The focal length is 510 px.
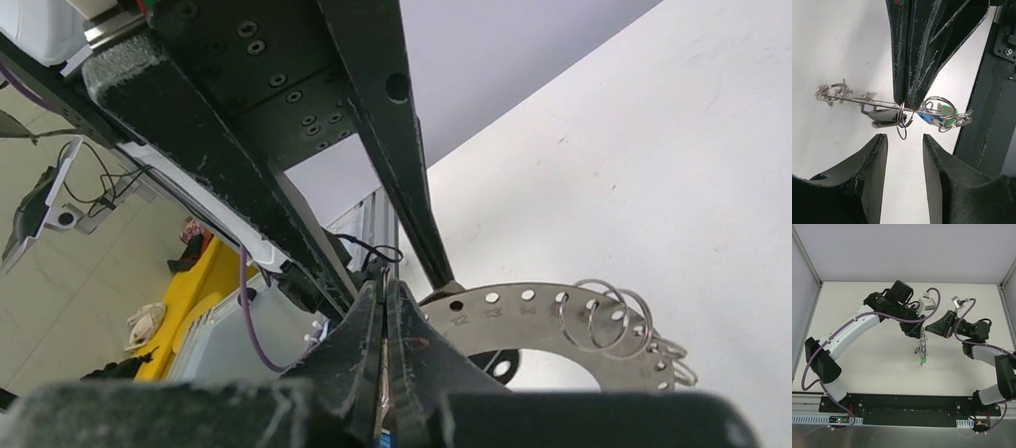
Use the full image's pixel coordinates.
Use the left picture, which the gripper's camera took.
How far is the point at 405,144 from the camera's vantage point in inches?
6.17

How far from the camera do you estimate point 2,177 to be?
8.718 feet

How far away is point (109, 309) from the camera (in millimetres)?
2857

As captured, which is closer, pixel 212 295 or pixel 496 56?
pixel 496 56

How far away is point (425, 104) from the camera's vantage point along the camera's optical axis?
803 mm

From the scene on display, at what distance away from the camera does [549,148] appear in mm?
624

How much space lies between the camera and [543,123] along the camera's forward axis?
673 mm

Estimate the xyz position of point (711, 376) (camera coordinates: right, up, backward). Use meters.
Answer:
(0.200, -0.097, -0.323)

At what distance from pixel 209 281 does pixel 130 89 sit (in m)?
2.989

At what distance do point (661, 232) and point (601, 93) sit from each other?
0.265m

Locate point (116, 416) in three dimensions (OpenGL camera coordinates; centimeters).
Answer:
(-1.7, -1.2, -3.1)

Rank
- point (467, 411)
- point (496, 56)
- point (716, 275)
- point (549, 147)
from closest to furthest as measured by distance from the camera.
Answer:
1. point (467, 411)
2. point (716, 275)
3. point (549, 147)
4. point (496, 56)

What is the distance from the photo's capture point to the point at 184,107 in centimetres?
13.0

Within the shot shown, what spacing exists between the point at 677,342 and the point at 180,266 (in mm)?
3399

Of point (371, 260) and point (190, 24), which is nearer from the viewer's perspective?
point (190, 24)

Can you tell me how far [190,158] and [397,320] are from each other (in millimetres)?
77

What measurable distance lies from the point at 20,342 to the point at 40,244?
21.72 inches

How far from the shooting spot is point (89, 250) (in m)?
2.921

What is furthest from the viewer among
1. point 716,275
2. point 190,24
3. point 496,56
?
point 496,56

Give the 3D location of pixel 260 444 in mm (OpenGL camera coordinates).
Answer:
(-8, -13, -30)

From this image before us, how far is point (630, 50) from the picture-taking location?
650 mm

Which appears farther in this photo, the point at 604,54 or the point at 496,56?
the point at 496,56

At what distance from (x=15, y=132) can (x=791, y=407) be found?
975mm
